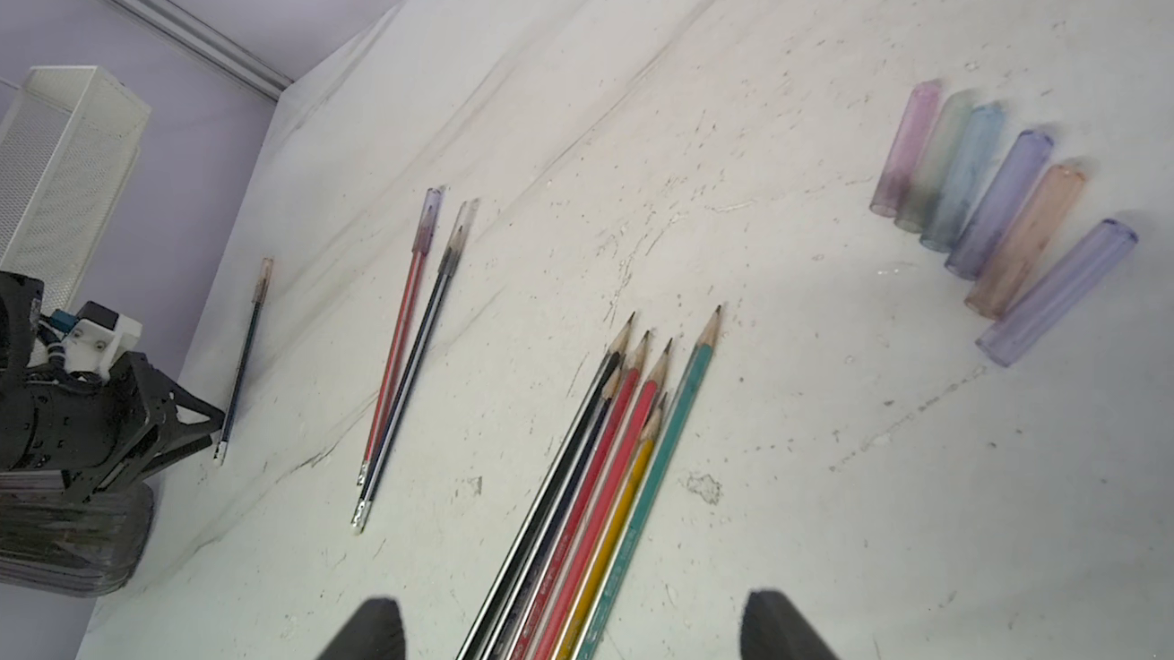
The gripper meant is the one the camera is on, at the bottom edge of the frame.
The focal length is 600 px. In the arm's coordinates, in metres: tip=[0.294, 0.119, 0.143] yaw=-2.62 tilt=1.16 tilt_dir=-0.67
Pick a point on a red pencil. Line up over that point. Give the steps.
Red pencil: pixel (435, 193)
Where the gripper would land: (848, 657)
Error right in the image ≈ -0.220 m
Error up in the image ≈ 0.272 m
Image right, in the arm's axes = (cos(yaw), sin(yaw)) = (cos(-2.62), sin(-2.62)) = (-0.867, -0.498)
Image up, in the arm's axes = (-sin(yaw), cos(yaw)) = (0.498, -0.867)
Move = error right × image right + error up × image up = -0.220 × (-0.867, -0.498) + 0.272 × (0.498, -0.867) = (0.326, -0.126) m
New position = tip + move = (0.294, 0.119) + (0.326, -0.126) = (0.620, -0.007) m
Length of the move = √(0.326² + (-0.126)²) = 0.350 m
Lined up to begin with (within 0.02 m)? 0.350 ≥ 0.02, so no
